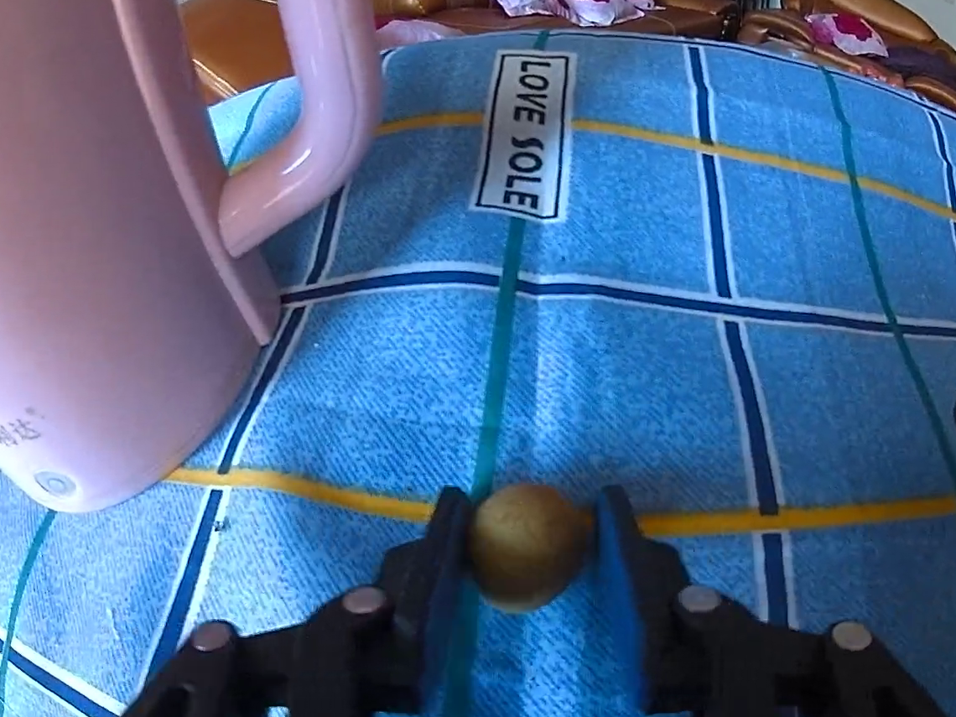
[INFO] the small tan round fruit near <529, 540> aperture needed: 2.5 centimetres
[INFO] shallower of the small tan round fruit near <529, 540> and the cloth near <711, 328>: the small tan round fruit
